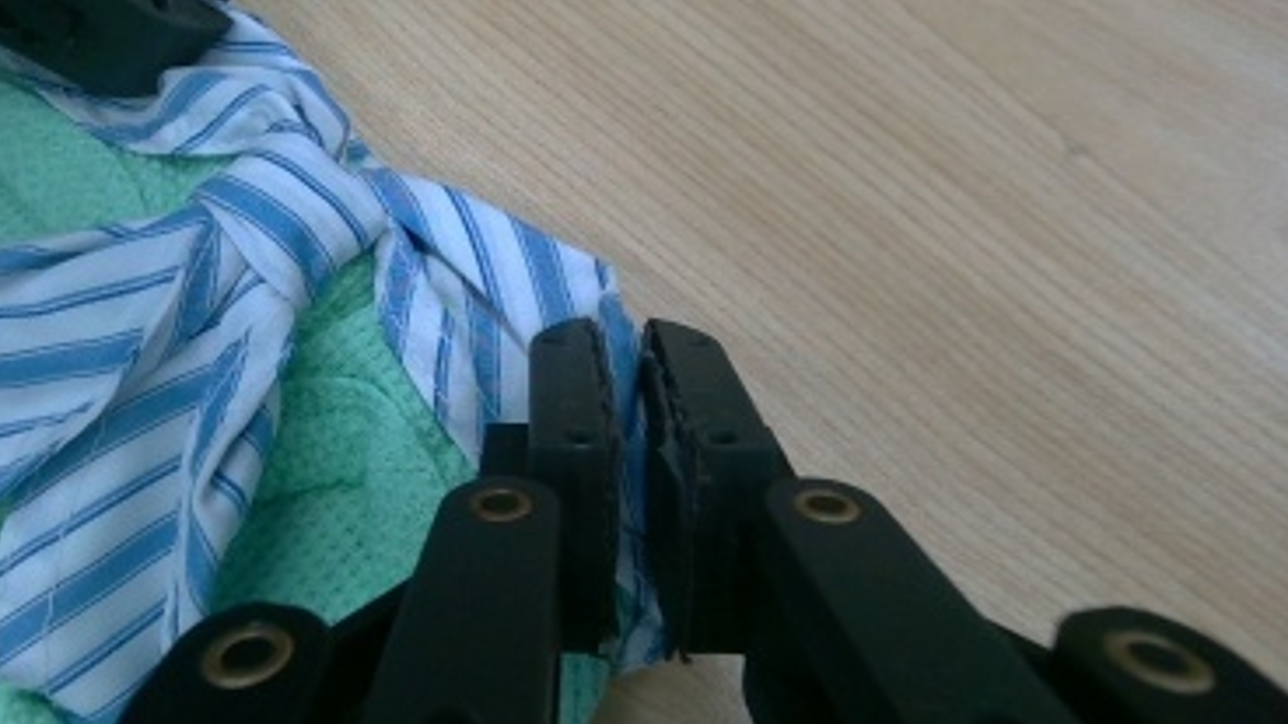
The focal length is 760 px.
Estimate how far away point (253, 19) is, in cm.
12.6
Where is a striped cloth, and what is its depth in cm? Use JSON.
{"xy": [47, 379], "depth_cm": 9.3}
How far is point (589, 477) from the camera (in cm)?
7.3
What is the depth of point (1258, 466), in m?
0.11
